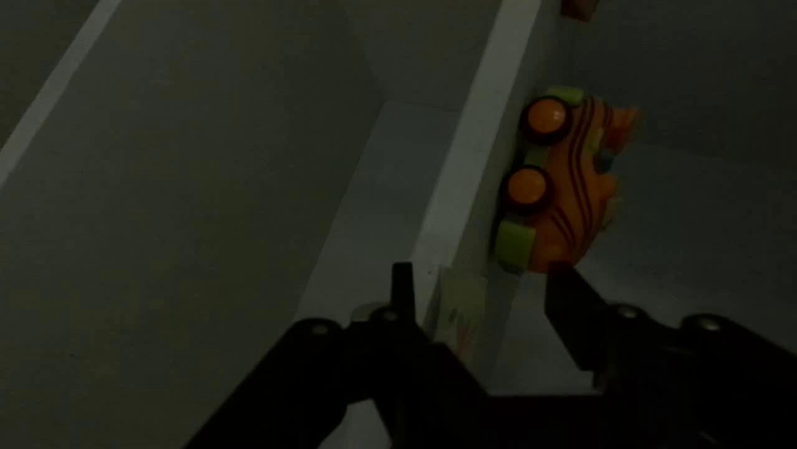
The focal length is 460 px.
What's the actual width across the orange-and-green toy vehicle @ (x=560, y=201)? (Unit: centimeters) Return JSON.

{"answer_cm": 6.6}

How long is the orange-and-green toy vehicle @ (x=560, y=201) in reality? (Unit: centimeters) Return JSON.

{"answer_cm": 11.0}

